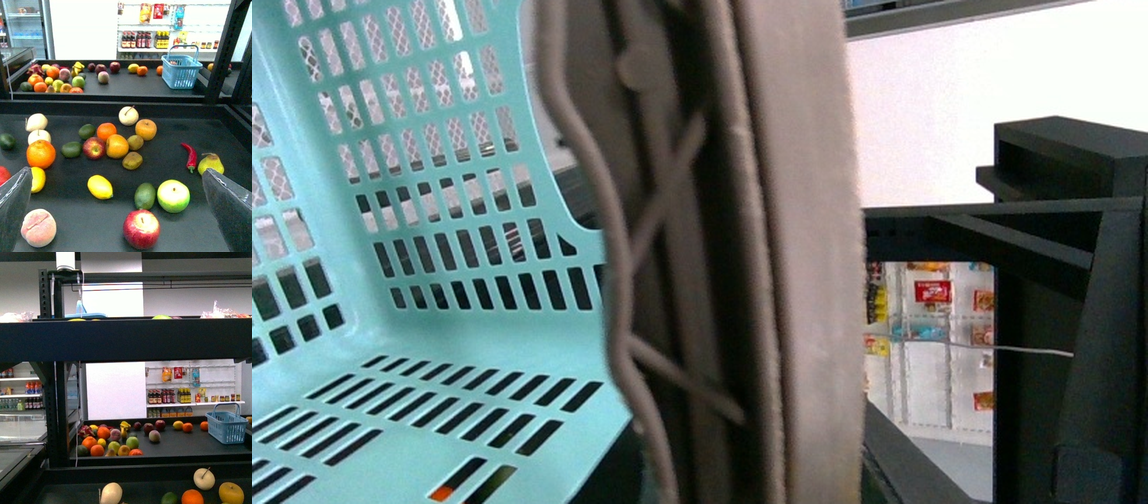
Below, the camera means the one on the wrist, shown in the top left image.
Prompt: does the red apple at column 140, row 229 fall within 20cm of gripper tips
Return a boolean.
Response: False

